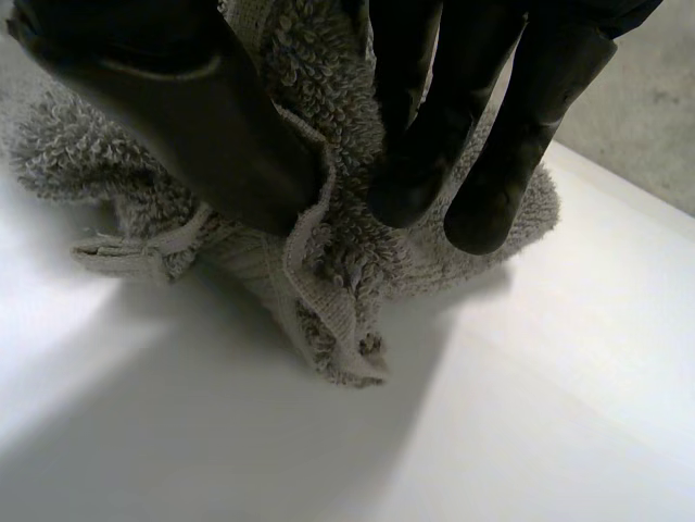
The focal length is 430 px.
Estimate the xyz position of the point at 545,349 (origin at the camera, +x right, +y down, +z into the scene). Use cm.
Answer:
(8.8, 4.0, 18.6)

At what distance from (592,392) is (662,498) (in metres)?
0.041

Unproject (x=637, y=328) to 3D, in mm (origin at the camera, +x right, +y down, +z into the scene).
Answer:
(162, 39, 233)

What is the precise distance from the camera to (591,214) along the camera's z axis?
0.373 meters

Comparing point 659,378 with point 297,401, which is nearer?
point 297,401

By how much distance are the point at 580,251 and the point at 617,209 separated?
182 mm

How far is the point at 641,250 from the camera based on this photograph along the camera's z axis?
0.347 metres

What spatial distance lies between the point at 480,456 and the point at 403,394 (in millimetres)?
30

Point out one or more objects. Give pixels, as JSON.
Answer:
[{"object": "towel", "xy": [326, 282]}]

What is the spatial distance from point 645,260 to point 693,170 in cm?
34.4

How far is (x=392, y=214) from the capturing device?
111 mm

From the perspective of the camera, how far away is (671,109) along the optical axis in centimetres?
54.6

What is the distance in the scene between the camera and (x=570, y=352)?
0.192m

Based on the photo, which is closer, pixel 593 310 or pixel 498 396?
pixel 498 396

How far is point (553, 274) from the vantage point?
9.73 inches

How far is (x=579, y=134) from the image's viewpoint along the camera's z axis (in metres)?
0.602

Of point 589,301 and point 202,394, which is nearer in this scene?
point 202,394

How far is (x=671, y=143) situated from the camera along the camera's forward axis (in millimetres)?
560
